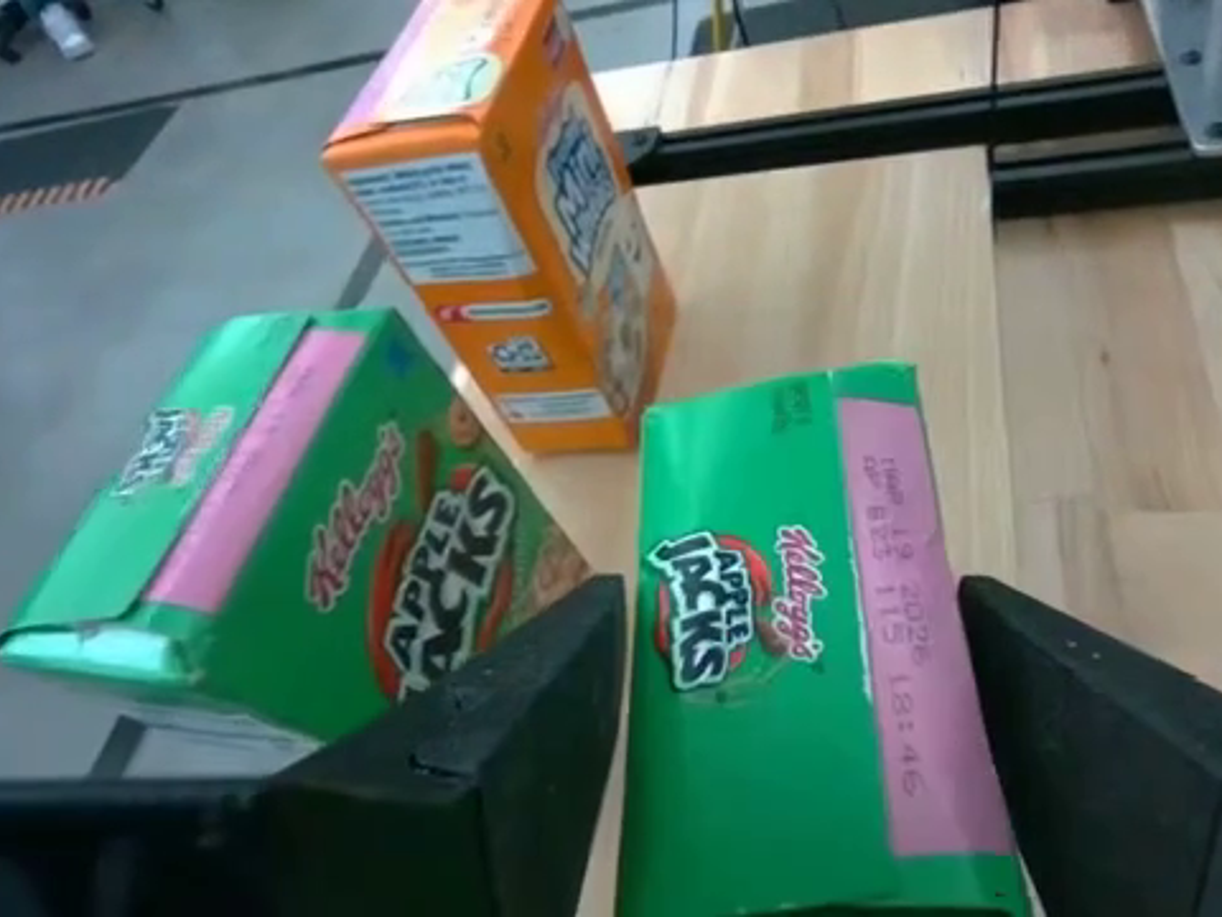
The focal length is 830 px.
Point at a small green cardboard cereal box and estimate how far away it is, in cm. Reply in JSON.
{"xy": [316, 546], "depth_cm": 13.3}
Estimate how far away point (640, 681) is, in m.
0.095
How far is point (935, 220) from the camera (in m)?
0.304
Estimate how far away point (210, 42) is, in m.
3.103
